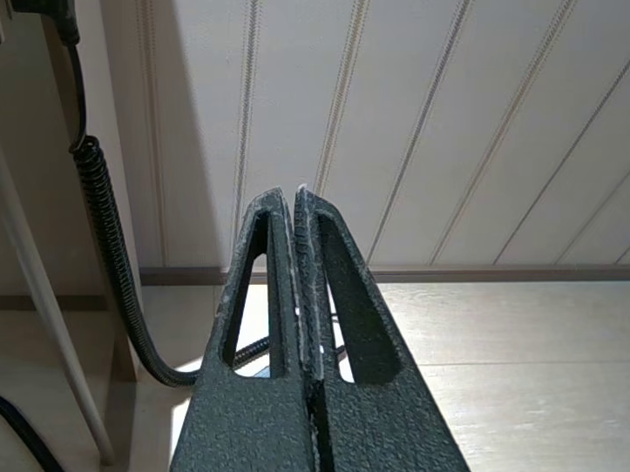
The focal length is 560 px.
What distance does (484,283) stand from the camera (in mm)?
1180

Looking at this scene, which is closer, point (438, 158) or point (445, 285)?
point (438, 158)

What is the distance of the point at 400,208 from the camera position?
3.303 feet

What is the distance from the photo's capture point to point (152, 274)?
1034 mm

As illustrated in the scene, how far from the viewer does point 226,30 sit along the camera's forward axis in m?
0.681

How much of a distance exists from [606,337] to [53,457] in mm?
1022

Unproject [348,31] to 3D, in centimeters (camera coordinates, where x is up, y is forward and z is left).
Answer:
(25.3, 70.2, -3.9)

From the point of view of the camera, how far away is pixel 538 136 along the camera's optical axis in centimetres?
90.5

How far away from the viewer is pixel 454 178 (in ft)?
3.171

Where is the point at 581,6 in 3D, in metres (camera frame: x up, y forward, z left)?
(0.286, 0.738, -0.328)

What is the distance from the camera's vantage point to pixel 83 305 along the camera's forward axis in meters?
1.015

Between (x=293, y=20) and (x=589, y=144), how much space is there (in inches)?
20.71

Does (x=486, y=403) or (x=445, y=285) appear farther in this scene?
(x=445, y=285)

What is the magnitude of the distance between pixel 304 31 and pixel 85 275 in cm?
58.1

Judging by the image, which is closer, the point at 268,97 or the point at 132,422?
the point at 268,97

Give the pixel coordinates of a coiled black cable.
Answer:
(110, 216)

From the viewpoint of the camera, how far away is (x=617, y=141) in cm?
92.9

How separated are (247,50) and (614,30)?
0.473 meters
